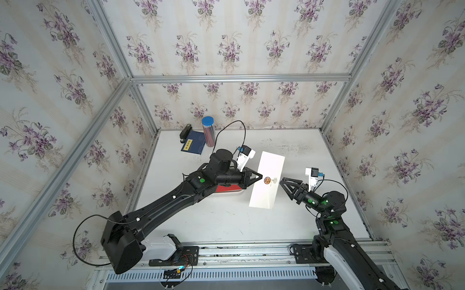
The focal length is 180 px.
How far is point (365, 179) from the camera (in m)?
0.92
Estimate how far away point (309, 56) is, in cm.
91.3
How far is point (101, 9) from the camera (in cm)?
72.6
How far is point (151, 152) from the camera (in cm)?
113.0
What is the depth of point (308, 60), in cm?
93.3
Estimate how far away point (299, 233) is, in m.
0.82
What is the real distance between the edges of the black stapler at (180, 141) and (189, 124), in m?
0.14
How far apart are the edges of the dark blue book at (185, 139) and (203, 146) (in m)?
0.13
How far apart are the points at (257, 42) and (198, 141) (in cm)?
66.0
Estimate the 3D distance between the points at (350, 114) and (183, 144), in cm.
101.7
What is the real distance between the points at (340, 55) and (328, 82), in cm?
14.7
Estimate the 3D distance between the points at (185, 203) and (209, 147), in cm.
65.3
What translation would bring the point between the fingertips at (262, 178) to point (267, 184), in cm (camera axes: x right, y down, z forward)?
2.2, 3.0, 1.7
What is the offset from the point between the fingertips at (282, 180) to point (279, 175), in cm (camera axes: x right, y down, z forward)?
-1.8, -2.3, -2.9
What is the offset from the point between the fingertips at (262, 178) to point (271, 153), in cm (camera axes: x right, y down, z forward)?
3.7, -9.3, 1.4
